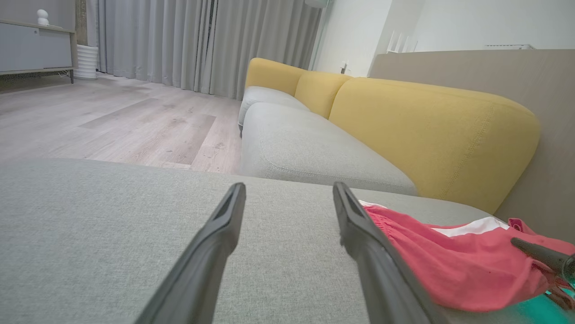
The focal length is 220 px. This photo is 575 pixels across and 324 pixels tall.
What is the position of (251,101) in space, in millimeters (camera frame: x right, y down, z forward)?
(-263, -519, 1633)

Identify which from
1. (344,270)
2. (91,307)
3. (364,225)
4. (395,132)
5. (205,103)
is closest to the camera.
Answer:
(364,225)

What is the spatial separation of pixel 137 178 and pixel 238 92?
10.976ft

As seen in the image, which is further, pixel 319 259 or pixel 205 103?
pixel 205 103

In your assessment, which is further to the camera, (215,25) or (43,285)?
(215,25)

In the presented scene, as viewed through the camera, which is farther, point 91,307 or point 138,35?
point 138,35

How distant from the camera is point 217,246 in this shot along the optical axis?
72mm

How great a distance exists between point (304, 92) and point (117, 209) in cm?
225.7

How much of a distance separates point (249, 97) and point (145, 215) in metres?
1.623

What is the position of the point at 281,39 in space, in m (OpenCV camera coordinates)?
(-0.080, -1.940, 3.209)

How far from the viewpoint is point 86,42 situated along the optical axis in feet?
7.518

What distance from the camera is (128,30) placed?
279.4cm

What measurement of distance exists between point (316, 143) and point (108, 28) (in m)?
3.580

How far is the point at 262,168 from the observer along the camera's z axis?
2.047 ft

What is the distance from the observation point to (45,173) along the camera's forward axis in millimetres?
293

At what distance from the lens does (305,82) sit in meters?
2.343

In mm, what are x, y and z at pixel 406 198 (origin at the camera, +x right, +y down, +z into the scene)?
(277, 61, 508)

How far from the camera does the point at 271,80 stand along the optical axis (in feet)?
8.614

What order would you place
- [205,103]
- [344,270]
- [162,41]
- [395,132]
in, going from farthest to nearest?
[162,41]
[205,103]
[395,132]
[344,270]

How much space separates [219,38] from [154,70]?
3.347 ft

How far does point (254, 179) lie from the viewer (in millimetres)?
430

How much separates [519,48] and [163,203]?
133.9 centimetres

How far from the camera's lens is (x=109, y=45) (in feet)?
9.202
